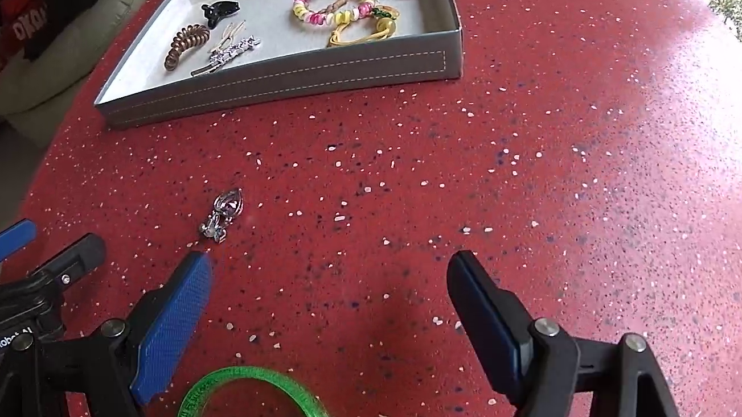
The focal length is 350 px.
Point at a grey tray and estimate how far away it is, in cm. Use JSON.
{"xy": [291, 86], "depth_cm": 22.0}
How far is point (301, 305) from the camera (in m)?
0.153
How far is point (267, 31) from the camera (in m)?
0.283
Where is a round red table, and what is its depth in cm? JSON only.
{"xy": [592, 145], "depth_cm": 15.1}
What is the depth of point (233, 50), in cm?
26.9
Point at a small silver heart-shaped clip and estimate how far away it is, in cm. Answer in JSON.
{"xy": [224, 212], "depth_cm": 18.8}
